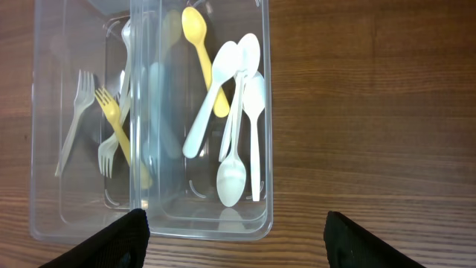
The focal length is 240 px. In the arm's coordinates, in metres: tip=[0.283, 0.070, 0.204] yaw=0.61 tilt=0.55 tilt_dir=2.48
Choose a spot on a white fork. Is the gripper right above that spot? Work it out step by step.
White fork: pixel (85, 91)
Going straight down, the gripper lands at: (266, 177)
Gap right in the image ≈ -0.281 m
Gap up in the image ≈ 0.123 m
Image right, in the arm's axes = (cos(yaw), sin(yaw)) = (cos(0.61), sin(0.61)) = (0.820, 0.573)
Image up, in the arm's axes = (-sin(yaw), cos(yaw)) = (-0.573, 0.820)
Move = gap right × image right + gap up × image up = -0.281 × (0.820, 0.573) + 0.123 × (-0.573, 0.820) = (-0.301, -0.060) m
Goal = tip + move = (0.283, 0.070) + (-0.301, -0.060) = (-0.018, 0.010) m
Length of the move = √((-0.301)² + (-0.060)²) = 0.307 m
Lined up (within 0.02 m)? 0.307 ≥ 0.02, so no
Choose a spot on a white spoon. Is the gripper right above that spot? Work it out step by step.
White spoon: pixel (227, 62)
Going straight down, the gripper lands at: (266, 177)
Gap right in the image ≈ -0.047 m
Gap up in the image ≈ 0.143 m
Image right, in the arm's axes = (cos(yaw), sin(yaw)) = (cos(0.61), sin(0.61)) = (0.820, 0.573)
Image up, in the arm's axes = (-sin(yaw), cos(yaw)) = (-0.573, 0.820)
Move = gap right × image right + gap up × image up = -0.047 × (0.820, 0.573) + 0.143 × (-0.573, 0.820) = (-0.120, 0.090) m
Goal = tip + move = (0.283, 0.070) + (-0.120, 0.090) = (0.163, 0.160) m
Length of the move = √((-0.120)² + 0.090²) = 0.150 m
Lined up (within 0.02 m)? 0.150 ≥ 0.02, so no
